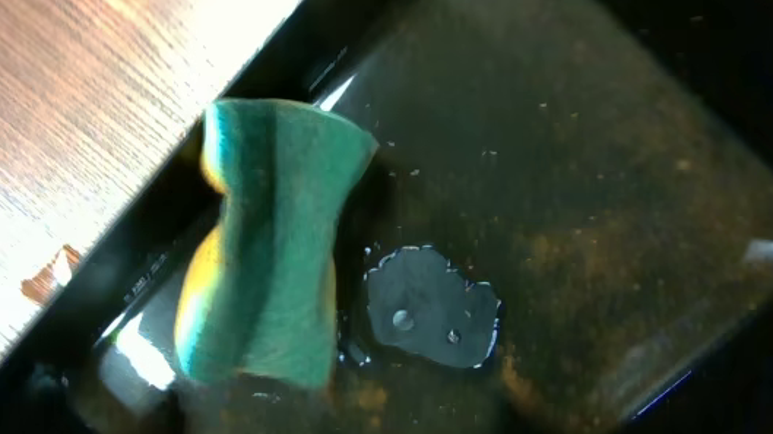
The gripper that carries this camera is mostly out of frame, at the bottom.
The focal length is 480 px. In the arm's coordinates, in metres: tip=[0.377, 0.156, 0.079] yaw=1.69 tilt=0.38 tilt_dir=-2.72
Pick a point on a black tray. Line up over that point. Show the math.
Black tray: at (580, 108)
Going straight down, the gripper lands at: (361, 313)
Gap right in the image ≈ 0.077 m
Gap up in the image ≈ 0.076 m
Image right, in the arm's axes = (cos(yaw), sin(yaw)) = (cos(1.69), sin(1.69)) = (-0.119, 0.993)
Image up, in the arm's axes = (-sin(yaw), cos(yaw)) = (-0.993, -0.119)
Move = gap right × image right + gap up × image up = 0.077 × (-0.119, 0.993) + 0.076 × (-0.993, -0.119) = (-0.085, 0.067) m
Target = tip + move = (0.377, 0.156) + (-0.085, 0.067) = (0.292, 0.223) m
Length of the move = √((-0.085)² + 0.067²) = 0.108 m
Lined up before moving (within 0.02 m)? 0.108 ≥ 0.02, so no
